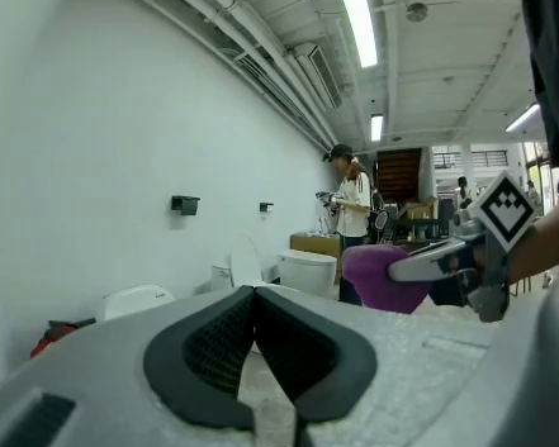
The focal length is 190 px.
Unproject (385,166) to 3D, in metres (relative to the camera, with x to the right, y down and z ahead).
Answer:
(3.344, -1.673, 5.444)

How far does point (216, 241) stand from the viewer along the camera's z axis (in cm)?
163.2

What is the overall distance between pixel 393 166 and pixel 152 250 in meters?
6.416

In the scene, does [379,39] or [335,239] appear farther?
[335,239]

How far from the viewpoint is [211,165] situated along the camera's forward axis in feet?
4.961

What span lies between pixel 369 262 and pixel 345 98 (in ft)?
11.606

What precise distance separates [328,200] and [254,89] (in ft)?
5.450

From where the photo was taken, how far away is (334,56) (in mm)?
1854

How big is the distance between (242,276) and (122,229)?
0.880 meters

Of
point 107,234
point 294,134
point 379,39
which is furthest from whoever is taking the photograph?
point 294,134

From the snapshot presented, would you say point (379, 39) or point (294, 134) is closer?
point (379, 39)

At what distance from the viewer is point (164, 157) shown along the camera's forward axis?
1118 millimetres

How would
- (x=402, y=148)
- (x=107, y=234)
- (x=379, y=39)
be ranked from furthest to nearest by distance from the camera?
(x=402, y=148)
(x=379, y=39)
(x=107, y=234)

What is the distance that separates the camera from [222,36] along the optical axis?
4.651 feet

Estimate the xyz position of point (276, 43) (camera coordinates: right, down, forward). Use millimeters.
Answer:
(29, -1821, 1441)

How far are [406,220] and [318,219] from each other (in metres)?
2.223

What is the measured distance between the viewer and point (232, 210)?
1.809m

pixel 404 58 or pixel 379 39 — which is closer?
pixel 379 39

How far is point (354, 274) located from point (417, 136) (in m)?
5.607

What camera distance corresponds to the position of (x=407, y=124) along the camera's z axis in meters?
3.643

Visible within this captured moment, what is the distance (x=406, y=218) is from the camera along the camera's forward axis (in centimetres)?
462.1

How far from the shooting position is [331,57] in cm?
187.8

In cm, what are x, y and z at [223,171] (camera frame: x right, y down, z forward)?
(-51.1, -47.5, 165.4)
